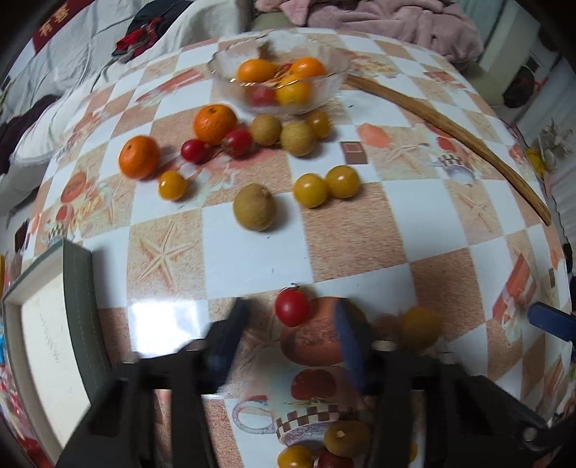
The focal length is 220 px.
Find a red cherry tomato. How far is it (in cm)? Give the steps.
Pixel: (292, 304)
Opposite edges: (283, 290), (300, 324)
Apparent size = sqrt((300 - 283)**2 + (324 - 290)**2) = 38 px
Real size ~ 2.0 cm
Depth = focal length * real size / apparent size = 220 * 2.0 / 38 = 11.6 cm
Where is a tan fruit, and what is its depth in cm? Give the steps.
Pixel: (255, 205)
Opposite edges: (243, 187), (265, 228)
Apparent size = sqrt((265 - 243)**2 + (228 - 187)**2) = 47 px
Real size ~ 2.8 cm
Depth = focal length * real size / apparent size = 220 * 2.8 / 47 = 13.1 cm
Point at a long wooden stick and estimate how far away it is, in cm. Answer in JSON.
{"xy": [367, 85], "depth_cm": 18.9}
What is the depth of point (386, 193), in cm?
15.2
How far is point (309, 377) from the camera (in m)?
0.114
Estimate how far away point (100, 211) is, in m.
0.149
